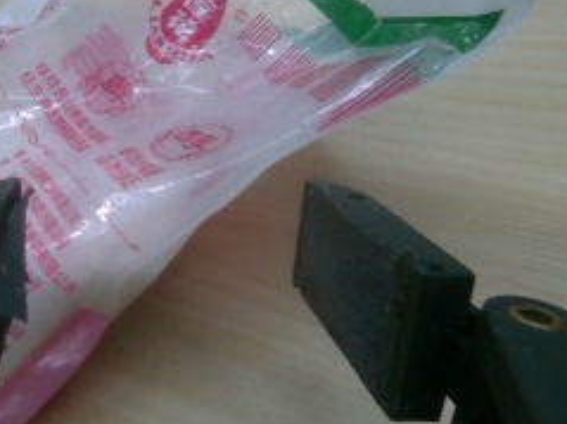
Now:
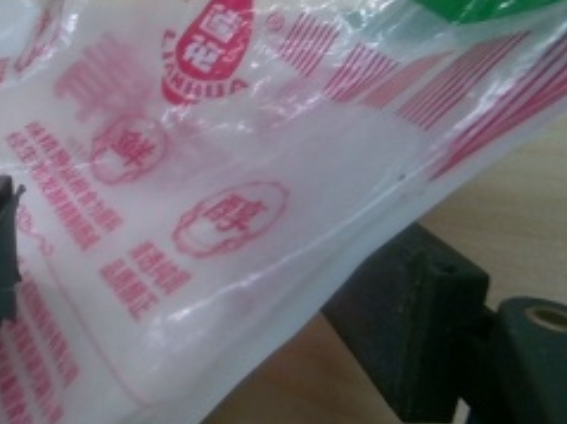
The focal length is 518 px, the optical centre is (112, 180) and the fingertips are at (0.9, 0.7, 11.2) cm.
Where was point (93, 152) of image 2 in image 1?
[87, 90]
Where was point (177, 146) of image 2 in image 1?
[154, 92]
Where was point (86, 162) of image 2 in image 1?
[81, 98]
